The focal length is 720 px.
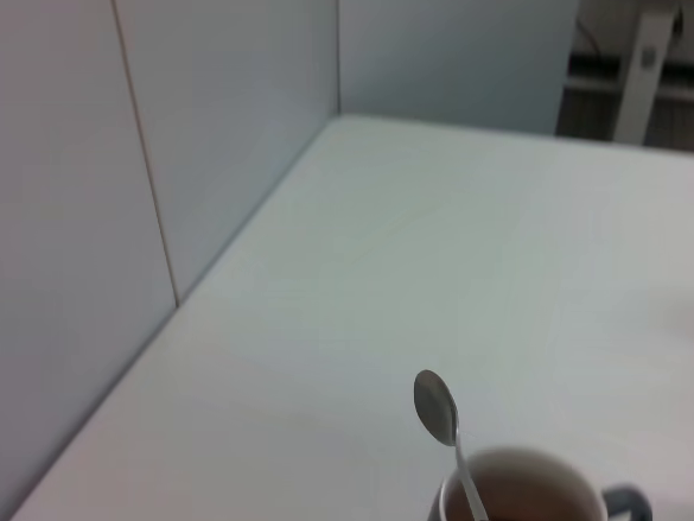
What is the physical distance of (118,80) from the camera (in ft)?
1.54

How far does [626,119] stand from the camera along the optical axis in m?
1.66

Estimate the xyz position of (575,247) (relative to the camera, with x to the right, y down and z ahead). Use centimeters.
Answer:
(20.5, -1.2, 65.5)

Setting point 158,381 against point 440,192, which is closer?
point 158,381

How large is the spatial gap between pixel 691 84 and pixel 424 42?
4.786ft

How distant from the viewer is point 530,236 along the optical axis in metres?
0.67

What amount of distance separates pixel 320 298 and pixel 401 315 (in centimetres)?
7.1

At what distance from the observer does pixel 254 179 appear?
0.70m

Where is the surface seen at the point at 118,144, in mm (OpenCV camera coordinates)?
(-153, -78, 483)

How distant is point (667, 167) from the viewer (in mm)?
761

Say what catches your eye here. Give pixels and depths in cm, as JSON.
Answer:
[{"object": "cup", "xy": [521, 510], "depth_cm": 40.2}]

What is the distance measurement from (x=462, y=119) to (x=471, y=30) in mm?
123

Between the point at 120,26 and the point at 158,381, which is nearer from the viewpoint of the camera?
the point at 120,26

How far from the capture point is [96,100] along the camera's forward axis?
1.489 ft

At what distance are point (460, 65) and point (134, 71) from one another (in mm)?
568

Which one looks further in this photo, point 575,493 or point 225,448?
point 225,448

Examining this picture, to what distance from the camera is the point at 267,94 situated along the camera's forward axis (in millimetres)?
688

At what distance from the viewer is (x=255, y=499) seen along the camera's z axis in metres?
0.46
